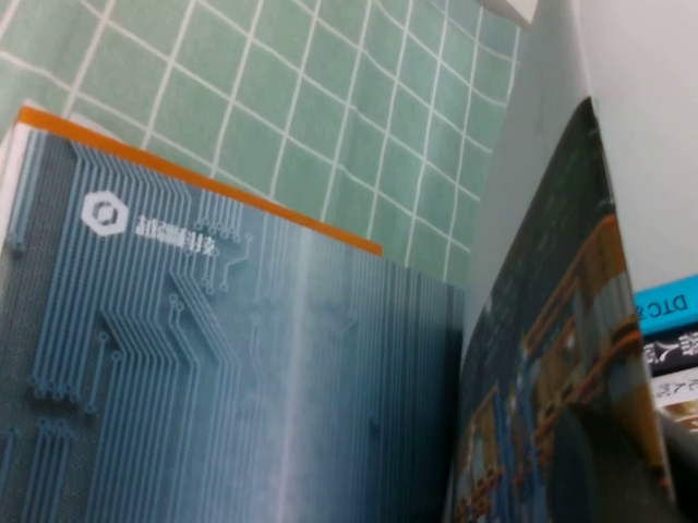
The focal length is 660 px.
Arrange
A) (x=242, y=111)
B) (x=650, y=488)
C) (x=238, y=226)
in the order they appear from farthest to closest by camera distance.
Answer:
(x=242, y=111), (x=238, y=226), (x=650, y=488)

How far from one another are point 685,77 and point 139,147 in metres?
0.548

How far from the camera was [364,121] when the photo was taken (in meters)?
0.480

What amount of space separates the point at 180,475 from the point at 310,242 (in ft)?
0.365

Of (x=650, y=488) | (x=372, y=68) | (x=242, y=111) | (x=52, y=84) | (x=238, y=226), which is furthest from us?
(x=372, y=68)

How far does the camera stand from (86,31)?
0.354 meters

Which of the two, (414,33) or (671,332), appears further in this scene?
(414,33)

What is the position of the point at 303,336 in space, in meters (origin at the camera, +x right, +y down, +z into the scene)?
(-0.015, 0.028, 0.278)

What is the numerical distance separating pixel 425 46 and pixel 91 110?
0.299 m

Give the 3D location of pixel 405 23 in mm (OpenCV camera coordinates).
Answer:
(52, -199, 533)

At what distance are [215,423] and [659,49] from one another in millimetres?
641

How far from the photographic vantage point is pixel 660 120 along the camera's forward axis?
2.144 feet

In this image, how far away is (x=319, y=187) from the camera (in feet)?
1.436

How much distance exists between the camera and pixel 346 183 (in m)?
0.454

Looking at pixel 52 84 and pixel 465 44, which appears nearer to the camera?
pixel 52 84

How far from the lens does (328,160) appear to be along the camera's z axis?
44.8 cm

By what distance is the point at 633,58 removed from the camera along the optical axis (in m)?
0.702

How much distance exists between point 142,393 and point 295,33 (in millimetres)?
304

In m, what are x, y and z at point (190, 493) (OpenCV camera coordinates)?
(-0.053, 0.079, 0.233)

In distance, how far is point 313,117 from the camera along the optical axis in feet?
1.466

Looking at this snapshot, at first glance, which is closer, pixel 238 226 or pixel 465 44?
pixel 238 226

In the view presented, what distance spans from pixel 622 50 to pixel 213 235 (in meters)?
0.615

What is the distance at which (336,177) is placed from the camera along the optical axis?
0.450m
